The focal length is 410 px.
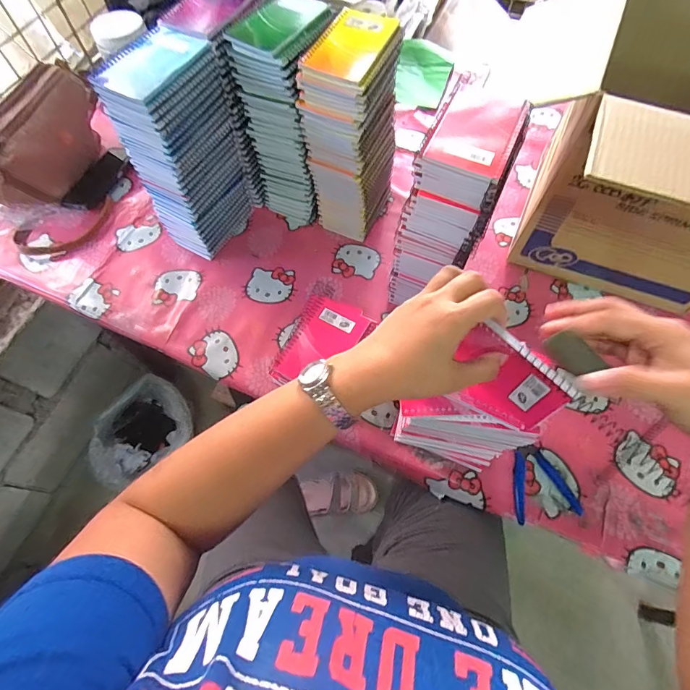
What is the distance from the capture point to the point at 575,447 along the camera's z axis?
22.28 inches

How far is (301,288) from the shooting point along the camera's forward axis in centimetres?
69.1

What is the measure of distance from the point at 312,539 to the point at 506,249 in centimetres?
61.6

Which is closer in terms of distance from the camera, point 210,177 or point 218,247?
point 210,177

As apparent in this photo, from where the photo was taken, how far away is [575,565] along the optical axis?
3.682 feet

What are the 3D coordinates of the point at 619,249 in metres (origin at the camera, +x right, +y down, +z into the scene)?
(0.399, -0.138, 0.591)

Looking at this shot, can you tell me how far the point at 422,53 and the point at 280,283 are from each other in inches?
25.89

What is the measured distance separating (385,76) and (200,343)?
0.461m

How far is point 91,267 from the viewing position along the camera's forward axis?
0.708m

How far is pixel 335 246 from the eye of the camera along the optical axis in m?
0.727

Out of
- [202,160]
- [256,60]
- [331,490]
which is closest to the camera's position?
[256,60]

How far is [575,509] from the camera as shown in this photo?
1.714ft

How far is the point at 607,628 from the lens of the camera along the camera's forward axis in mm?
1037

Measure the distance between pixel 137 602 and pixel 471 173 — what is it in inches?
17.70

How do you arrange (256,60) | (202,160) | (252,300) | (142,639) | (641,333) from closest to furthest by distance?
(142,639) < (641,333) < (256,60) < (202,160) < (252,300)

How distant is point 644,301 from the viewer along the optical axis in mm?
646

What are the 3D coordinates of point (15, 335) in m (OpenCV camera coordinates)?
(-0.726, -0.022, 0.895)

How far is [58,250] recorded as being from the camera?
72.4 cm

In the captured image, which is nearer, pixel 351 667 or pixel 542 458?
pixel 351 667

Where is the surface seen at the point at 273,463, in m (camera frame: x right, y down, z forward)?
(-0.055, 0.091, 0.312)

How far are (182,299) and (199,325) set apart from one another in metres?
0.063

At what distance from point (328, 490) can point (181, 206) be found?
857 mm

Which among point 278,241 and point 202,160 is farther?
point 278,241
